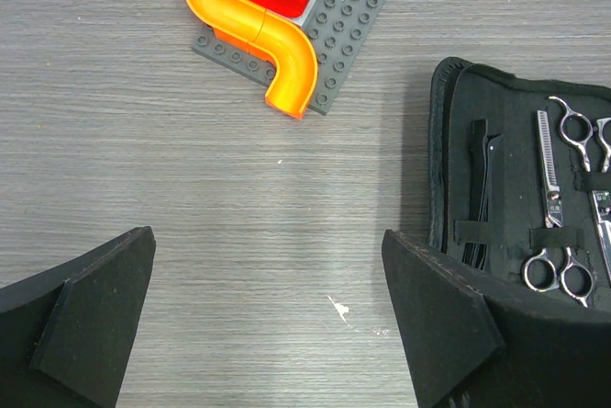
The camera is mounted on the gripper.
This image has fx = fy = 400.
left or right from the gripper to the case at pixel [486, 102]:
right
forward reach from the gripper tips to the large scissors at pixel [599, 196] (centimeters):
11.2
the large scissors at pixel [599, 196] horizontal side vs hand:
right
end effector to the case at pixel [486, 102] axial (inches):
6.6
